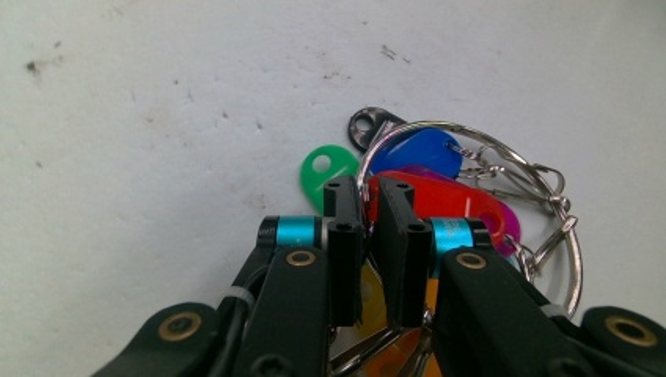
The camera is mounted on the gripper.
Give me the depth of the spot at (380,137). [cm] In camera coordinates, the spot at (380,137) has a depth of 11.9 cm.
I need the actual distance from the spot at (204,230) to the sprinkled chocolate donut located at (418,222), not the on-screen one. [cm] I don't see the sprinkled chocolate donut anywhere in the frame.
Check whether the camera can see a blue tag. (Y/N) Y
